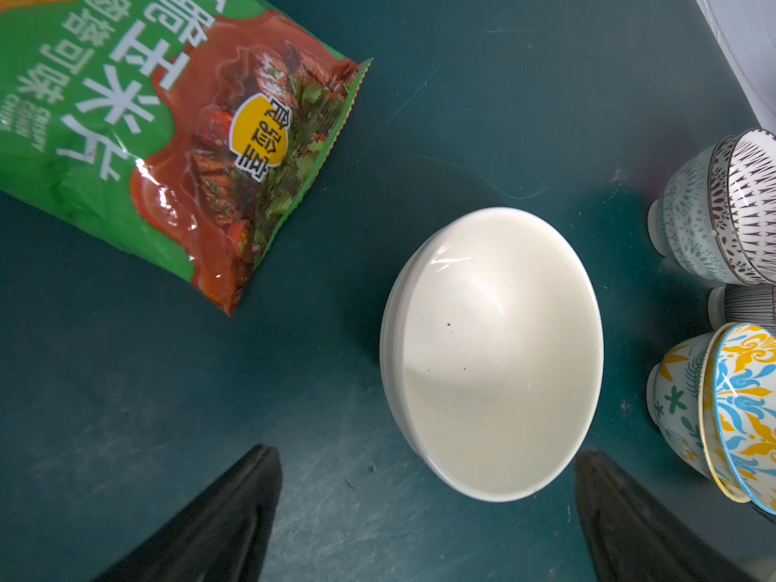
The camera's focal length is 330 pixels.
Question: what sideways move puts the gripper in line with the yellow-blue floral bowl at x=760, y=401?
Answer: right 26.0 centimetres

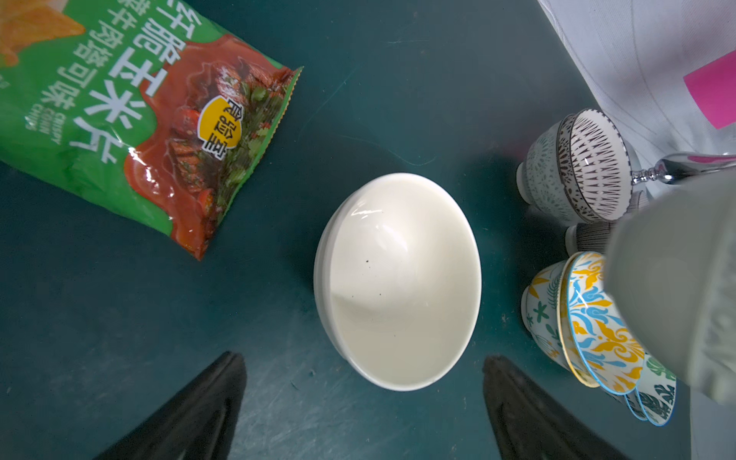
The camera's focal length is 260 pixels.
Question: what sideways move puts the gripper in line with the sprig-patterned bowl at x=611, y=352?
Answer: right 24.6 centimetres

